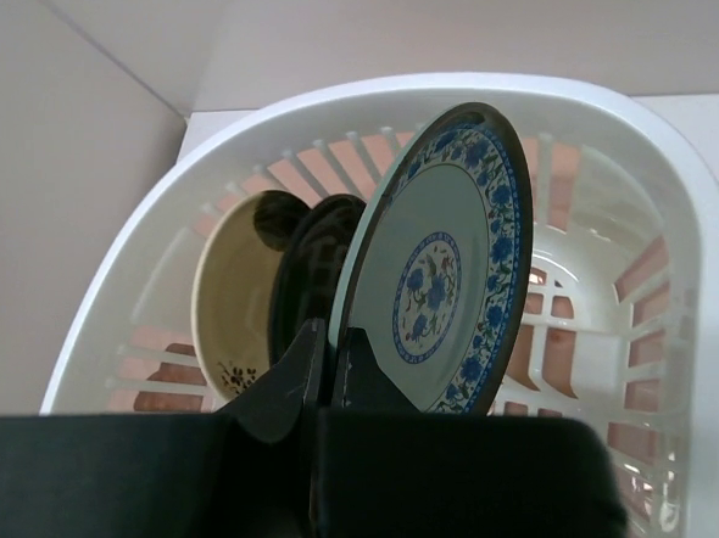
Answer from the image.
Input: Given point (172, 54) and the blue-white patterned plate located at (449, 270), return the one farther from the camera.
Output: Point (172, 54).
Input: Given point (286, 101) and point (455, 330), return the one farther from the camera.
Output: Point (286, 101).
Input: Given the dish rack located at (686, 216) and point (20, 376), return the one farther from the camera.
Output: Point (20, 376).
Input: Given point (626, 317) and point (715, 201), return the one farther from the camera.
Output: Point (626, 317).
Input: is point (46, 419) further away than 5 cm from cam
Output: No.
Input: Between the blue-white patterned plate located at (449, 270) and the dish rack located at (686, 216), what's the distance in centimetres? Roughly is fine.
Output: About 10 cm.
Input: Taking depth into account, what's the distance between point (20, 376) and point (172, 54) in centimetres? Roughly is fine.
Output: About 33 cm.
